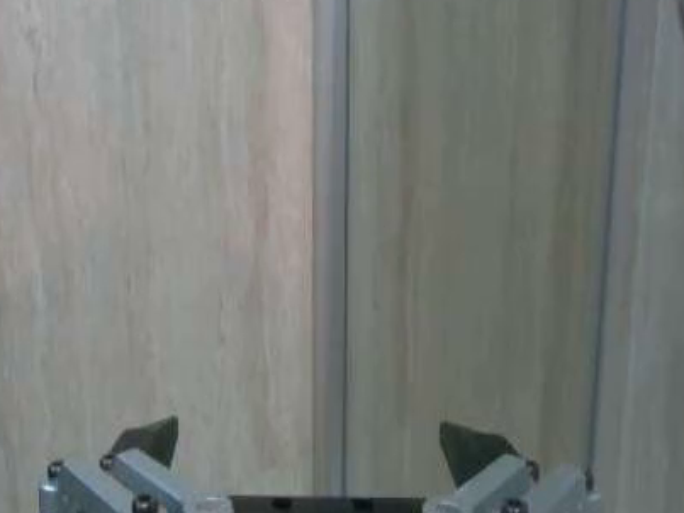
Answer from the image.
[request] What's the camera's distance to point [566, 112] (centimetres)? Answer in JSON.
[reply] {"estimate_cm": 51.2}
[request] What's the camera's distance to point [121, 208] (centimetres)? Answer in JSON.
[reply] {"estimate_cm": 58.4}
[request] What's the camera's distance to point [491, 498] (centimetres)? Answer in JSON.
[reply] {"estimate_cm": 14.6}
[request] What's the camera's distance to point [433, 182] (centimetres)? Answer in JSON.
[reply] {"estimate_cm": 64.1}
